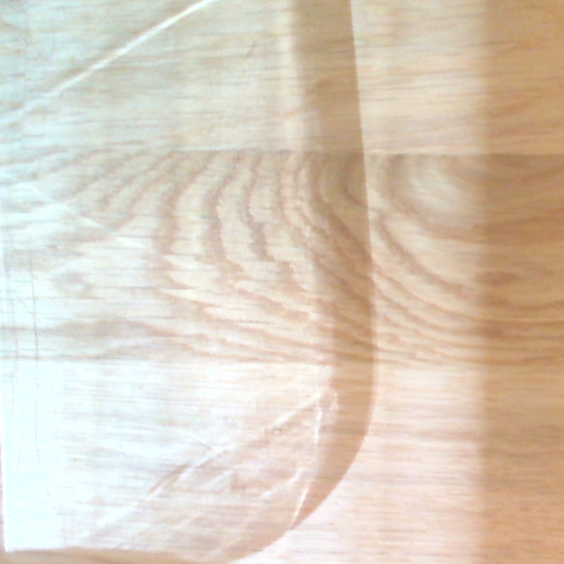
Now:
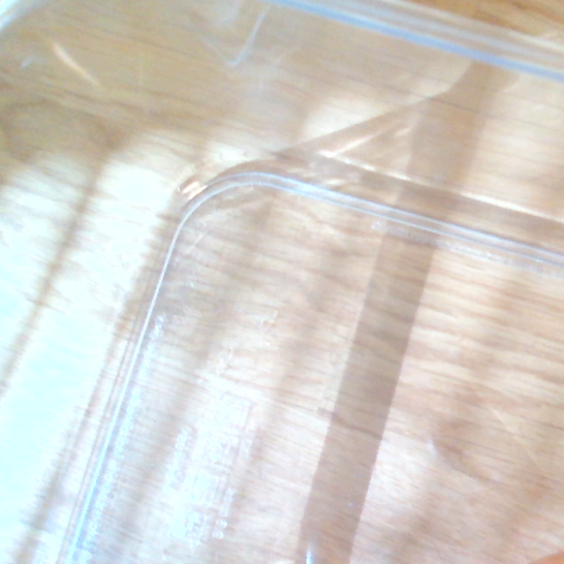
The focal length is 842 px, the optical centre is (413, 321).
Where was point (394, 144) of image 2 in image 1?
out of view
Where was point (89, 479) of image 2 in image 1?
out of view
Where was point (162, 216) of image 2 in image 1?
out of view
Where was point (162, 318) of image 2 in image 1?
out of view
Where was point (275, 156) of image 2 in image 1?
out of view
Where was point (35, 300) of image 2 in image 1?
out of view
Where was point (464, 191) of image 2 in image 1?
out of view
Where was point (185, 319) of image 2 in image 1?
out of view
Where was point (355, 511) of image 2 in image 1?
out of view
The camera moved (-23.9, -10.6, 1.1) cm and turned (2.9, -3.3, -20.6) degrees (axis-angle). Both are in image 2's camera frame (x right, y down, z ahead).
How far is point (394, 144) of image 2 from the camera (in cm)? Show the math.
Match in image 1: out of view, so can't triangulate
Depth by eye ≈ 21.4 cm
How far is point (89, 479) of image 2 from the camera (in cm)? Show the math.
Match in image 1: out of view, so can't triangulate
Depth by eye ≈ 20.8 cm
